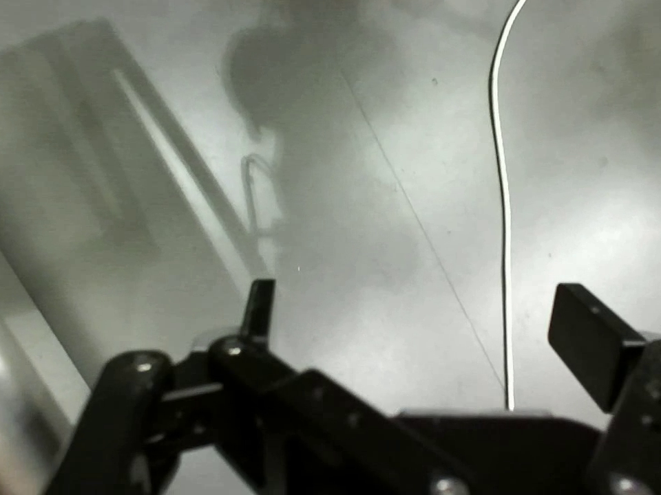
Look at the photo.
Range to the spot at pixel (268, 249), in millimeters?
852 mm
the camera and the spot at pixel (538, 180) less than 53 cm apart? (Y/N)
N
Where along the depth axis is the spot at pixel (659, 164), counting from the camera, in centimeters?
95.4 cm
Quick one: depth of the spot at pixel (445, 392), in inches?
36.6 in
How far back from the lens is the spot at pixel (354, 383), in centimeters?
90.0 cm
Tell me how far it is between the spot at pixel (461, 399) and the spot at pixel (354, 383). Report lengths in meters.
0.206 m
